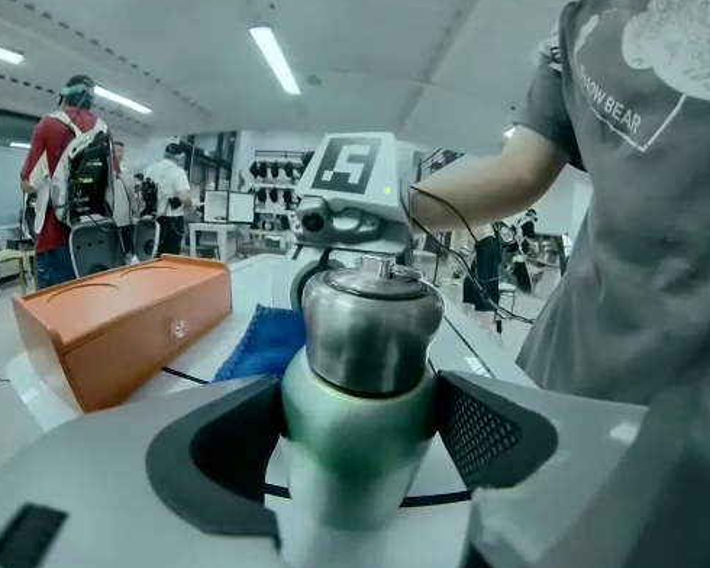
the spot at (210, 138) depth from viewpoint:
148.9 inches
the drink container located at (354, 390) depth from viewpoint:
2.7 inches
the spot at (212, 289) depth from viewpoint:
10.7 inches
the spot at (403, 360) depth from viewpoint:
2.7 inches
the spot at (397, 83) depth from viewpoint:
87.2 inches
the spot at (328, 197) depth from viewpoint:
6.3 inches
